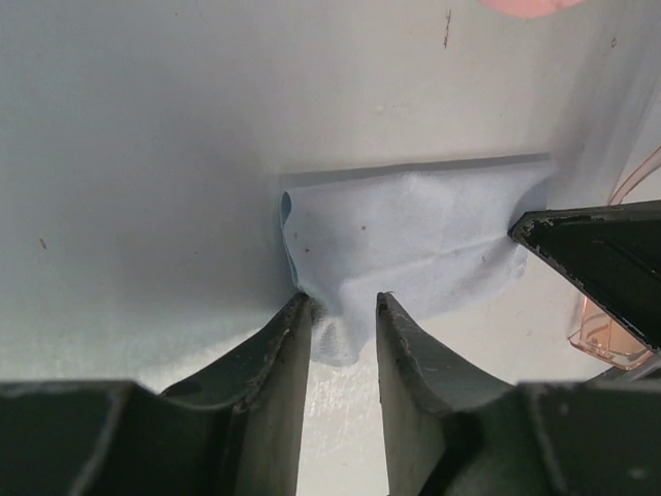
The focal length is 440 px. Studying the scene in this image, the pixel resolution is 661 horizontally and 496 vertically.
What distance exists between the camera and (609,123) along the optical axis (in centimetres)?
21.8

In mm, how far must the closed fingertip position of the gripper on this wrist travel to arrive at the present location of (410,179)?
49

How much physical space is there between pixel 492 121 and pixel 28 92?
0.481 ft

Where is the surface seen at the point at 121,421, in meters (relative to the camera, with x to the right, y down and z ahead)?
(-0.015, 0.013, 0.033)

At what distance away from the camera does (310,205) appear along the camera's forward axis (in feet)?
0.449

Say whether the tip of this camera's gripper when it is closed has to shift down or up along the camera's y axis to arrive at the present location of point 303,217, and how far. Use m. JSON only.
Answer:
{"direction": "up", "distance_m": 0.028}

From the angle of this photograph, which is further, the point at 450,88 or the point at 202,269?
the point at 450,88

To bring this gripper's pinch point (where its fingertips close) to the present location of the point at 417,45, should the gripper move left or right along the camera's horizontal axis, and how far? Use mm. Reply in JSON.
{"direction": "right", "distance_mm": 23}

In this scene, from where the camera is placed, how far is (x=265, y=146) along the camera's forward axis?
122 mm

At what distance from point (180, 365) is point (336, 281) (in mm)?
56

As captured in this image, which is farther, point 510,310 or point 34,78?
point 510,310

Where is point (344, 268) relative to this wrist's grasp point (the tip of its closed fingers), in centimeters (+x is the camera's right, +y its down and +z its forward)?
(0.1, -1.1, 0.5)

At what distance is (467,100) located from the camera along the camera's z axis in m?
0.156

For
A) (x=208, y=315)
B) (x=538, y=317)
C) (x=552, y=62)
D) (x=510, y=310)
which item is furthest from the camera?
(x=538, y=317)

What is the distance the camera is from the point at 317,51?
118mm

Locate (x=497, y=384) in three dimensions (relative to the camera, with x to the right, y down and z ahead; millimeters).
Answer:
(29, 24, 75)

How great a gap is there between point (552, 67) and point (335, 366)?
0.148 m

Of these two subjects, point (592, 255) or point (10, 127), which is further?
point (592, 255)

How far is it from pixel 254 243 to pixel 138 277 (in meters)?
0.033

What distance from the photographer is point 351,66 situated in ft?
0.413

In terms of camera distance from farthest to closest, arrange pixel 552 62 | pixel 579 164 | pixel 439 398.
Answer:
pixel 579 164 > pixel 552 62 > pixel 439 398

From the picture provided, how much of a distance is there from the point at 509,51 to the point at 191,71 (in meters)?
0.116

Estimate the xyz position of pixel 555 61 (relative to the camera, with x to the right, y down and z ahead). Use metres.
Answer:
(0.090, -0.075, 0.175)

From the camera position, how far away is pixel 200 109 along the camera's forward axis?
0.356 feet

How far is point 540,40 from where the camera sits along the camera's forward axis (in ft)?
0.540

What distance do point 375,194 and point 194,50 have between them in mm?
71

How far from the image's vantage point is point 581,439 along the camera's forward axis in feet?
0.099
